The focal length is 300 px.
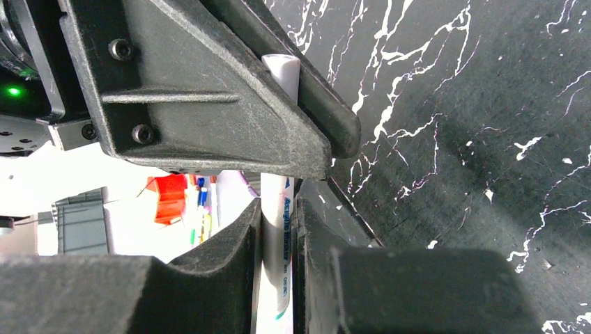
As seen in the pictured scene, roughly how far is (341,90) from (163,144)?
0.21 meters

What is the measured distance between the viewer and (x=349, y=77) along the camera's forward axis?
0.28 meters

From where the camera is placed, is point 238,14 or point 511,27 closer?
point 238,14

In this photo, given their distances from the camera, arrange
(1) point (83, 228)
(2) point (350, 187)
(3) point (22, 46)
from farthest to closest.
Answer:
(1) point (83, 228) > (2) point (350, 187) > (3) point (22, 46)

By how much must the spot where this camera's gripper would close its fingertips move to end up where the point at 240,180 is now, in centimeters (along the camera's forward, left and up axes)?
(36.2, 8.6, 0.0)

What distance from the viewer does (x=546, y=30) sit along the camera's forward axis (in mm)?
157

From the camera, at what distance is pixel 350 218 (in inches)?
11.75

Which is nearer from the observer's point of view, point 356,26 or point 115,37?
point 115,37

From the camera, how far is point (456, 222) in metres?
0.21

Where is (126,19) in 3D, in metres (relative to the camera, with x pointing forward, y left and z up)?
(0.099, 0.056, 0.050)

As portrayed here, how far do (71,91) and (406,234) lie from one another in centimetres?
23.0

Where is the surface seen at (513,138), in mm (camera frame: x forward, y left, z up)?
(174, -127, 19)

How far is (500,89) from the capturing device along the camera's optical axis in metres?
0.18

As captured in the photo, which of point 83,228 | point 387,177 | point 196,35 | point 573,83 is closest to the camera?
point 196,35

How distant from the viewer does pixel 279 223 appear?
4.71 inches

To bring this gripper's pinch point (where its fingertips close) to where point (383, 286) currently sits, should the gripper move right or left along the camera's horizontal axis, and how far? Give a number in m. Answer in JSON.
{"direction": "right", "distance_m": 0.017}

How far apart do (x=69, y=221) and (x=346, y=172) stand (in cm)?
257.4

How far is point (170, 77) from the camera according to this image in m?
0.10

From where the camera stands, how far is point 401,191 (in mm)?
242

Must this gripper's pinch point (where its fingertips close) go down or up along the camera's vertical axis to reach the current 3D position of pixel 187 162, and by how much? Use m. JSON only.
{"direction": "up", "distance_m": 0.020}

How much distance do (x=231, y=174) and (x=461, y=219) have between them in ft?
1.34

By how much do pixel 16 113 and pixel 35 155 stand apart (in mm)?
194

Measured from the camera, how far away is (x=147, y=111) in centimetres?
11.1

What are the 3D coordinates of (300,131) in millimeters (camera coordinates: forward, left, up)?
(86, -1, 11)

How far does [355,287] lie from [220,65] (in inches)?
3.02

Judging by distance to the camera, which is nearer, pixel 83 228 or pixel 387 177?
pixel 387 177

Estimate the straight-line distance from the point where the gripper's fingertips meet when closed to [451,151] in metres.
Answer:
0.13
